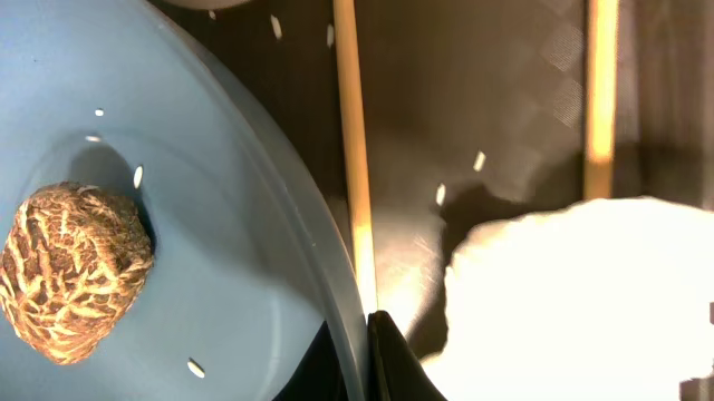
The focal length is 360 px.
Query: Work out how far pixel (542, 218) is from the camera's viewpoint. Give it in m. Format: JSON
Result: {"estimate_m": 0.115}
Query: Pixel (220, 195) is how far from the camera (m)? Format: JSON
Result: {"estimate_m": 0.112}
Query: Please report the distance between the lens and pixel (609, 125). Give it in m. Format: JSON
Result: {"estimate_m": 0.116}
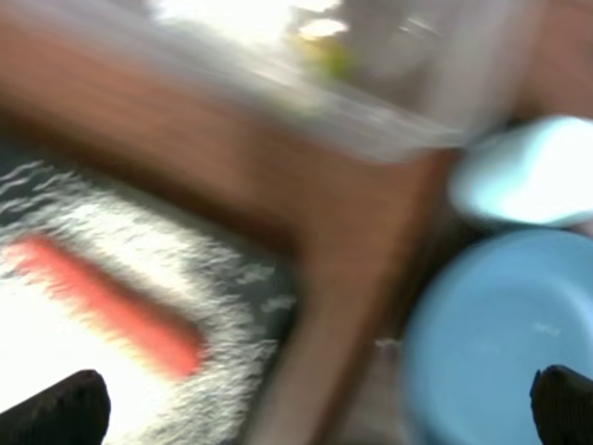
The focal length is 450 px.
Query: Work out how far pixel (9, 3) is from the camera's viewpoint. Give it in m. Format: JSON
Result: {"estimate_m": 0.310}
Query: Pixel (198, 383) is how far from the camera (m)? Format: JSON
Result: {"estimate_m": 0.296}
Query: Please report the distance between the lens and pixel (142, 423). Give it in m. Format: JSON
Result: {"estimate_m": 0.288}
